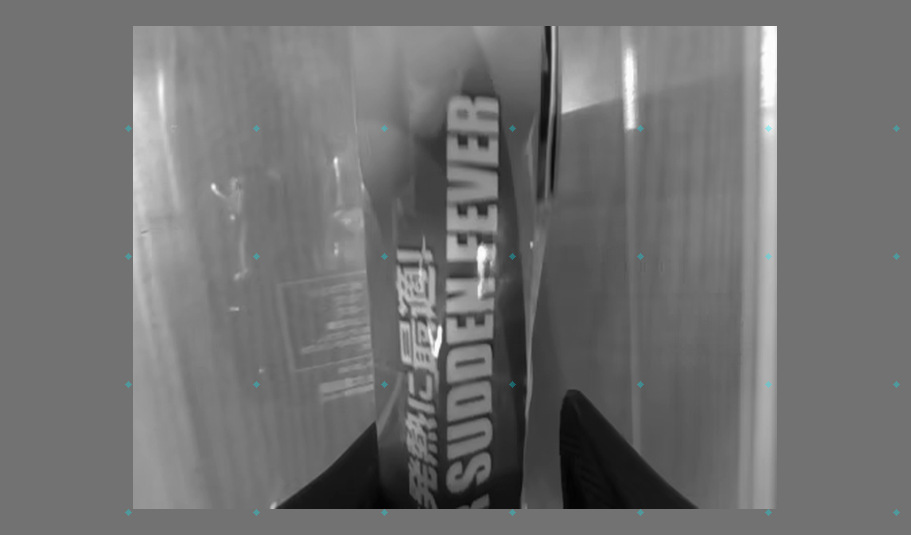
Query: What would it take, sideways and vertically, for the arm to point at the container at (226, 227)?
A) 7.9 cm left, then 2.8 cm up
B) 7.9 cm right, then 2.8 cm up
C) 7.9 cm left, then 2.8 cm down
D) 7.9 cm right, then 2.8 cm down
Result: A
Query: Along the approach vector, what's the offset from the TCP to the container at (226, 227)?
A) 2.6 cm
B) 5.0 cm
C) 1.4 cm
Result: B
